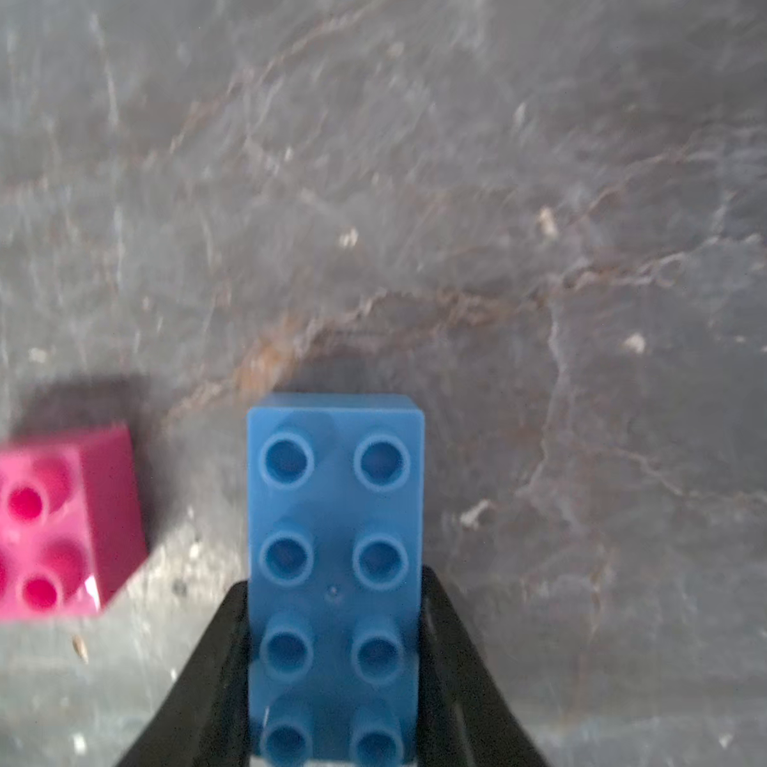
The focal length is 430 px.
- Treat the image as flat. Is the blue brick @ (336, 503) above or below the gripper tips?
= above
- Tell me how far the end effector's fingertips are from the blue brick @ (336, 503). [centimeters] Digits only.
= 3
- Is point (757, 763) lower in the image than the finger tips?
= yes
